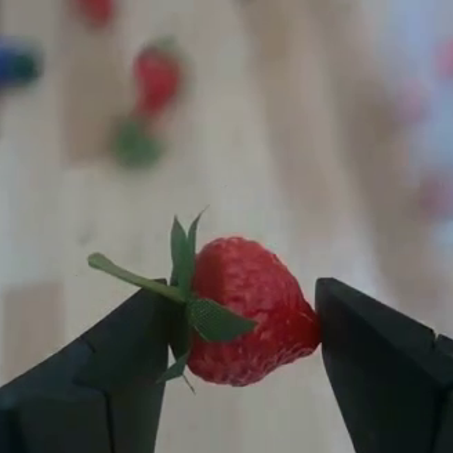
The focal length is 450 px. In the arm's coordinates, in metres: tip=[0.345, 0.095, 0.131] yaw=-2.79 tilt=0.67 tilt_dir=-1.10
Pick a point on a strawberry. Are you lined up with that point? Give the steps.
Strawberry: pixel (241, 310)
Where the gripper would land, going straight down: (245, 294)
Error right in the picture ≈ -0.001 m
Error up in the picture ≈ -0.005 m
Picture right, in the arm's axes = (cos(yaw), sin(yaw)) = (cos(-2.79), sin(-2.79)) = (-0.939, -0.344)
Picture up, in the arm's axes = (-sin(yaw), cos(yaw)) = (0.344, -0.939)
Move = error right × picture right + error up × picture up = -0.001 × (-0.939, -0.344) + (-0.005) × (0.344, -0.939) = (-0.001, 0.005) m
Goal = tip + move = (0.345, 0.095) + (-0.001, 0.005) = (0.344, 0.100) m
Distance to move = √((-0.001)² + 0.005²) = 0.005 m
Lined up (within 0.02 m)? 0.005 < 0.02, so yes
